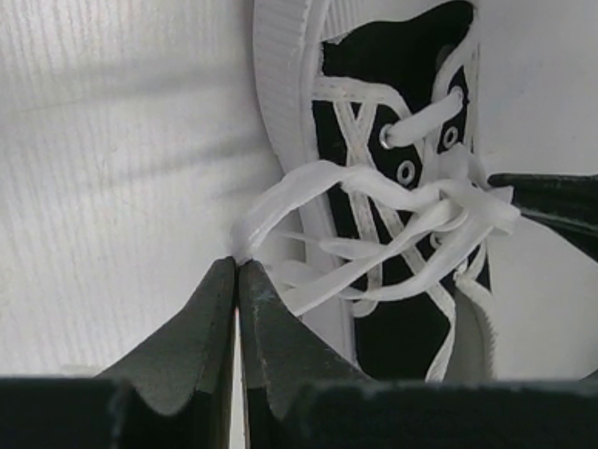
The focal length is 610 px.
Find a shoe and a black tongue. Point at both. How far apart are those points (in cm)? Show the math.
Shoe: at (364, 23), depth ~ 19.8 cm
Black tongue: at (398, 54), depth ~ 21.2 cm
Difference across the image ~ 1.6 cm
Depth difference = 21.2 - 19.8 = 1.4 cm
Distance = sqrt(difference across the image**2 + depth difference**2) = sqrt(1.6**2 + 1.4**2) = 2.1 cm
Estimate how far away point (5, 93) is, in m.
0.184
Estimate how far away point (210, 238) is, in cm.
24.9
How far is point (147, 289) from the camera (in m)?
0.241
